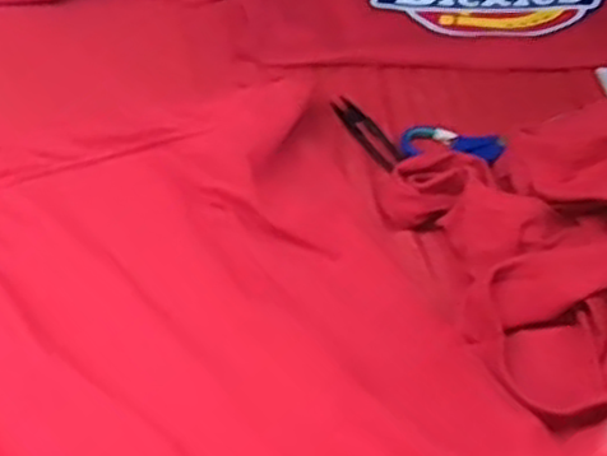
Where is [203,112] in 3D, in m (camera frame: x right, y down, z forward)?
(-0.082, -0.094, 0.734)

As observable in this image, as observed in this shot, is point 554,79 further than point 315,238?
Yes

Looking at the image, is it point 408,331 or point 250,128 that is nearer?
point 408,331

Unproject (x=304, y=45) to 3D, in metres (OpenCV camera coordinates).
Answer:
(0.000, -0.166, 0.817)

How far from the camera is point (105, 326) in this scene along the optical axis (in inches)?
24.27

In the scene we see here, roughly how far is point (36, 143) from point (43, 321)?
167 millimetres

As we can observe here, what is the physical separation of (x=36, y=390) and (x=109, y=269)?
4.13 inches

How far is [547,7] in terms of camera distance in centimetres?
87.0

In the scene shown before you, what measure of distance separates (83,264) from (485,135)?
1.121 ft

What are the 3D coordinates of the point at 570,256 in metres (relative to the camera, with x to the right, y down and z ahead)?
(0.174, 0.018, 0.600)

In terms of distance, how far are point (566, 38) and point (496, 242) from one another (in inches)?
12.04

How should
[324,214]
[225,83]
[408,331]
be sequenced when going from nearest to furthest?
[408,331] < [324,214] < [225,83]

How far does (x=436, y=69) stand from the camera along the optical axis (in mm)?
815

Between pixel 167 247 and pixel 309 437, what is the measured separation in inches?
7.20

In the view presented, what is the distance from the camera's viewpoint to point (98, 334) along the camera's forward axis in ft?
2.010

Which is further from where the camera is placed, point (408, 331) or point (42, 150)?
point (42, 150)

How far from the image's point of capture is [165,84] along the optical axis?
29.83 inches

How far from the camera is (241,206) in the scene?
26.52 inches

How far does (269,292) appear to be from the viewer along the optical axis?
637 millimetres

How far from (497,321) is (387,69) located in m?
0.280

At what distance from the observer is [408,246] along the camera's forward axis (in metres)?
0.679

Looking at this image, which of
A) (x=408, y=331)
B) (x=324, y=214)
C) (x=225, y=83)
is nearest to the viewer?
(x=408, y=331)

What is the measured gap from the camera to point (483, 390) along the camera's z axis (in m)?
0.564
